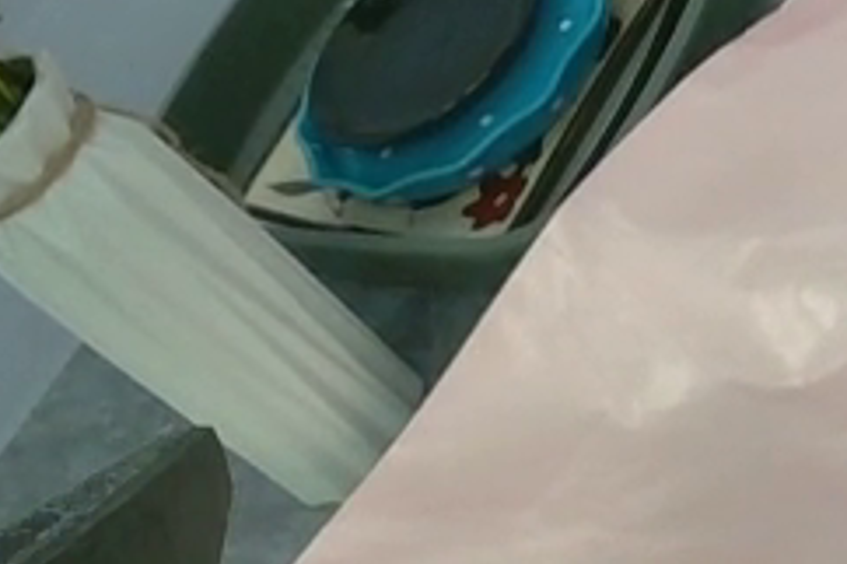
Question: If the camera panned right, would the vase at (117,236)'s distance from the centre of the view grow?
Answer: yes

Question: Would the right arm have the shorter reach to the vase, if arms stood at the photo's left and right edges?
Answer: no

